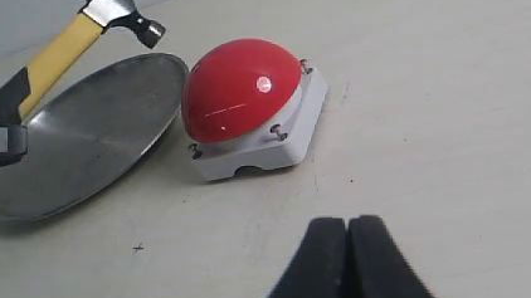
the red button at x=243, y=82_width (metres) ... 0.087
